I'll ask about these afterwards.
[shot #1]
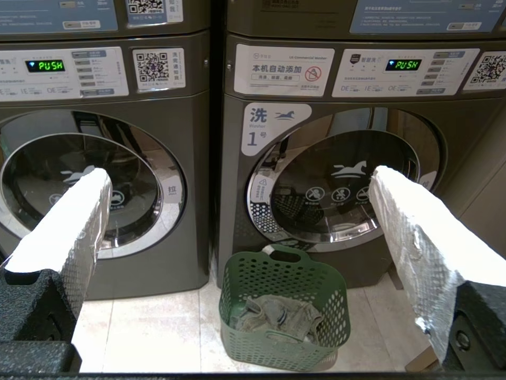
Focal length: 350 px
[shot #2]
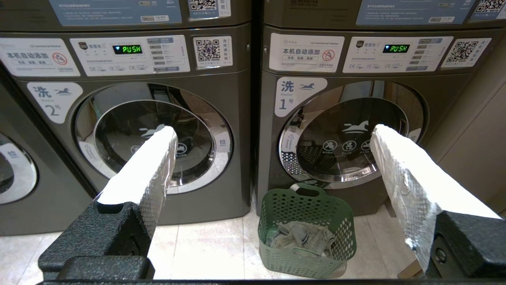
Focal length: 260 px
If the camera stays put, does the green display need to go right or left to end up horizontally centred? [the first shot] Right
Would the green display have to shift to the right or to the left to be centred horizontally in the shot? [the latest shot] Right
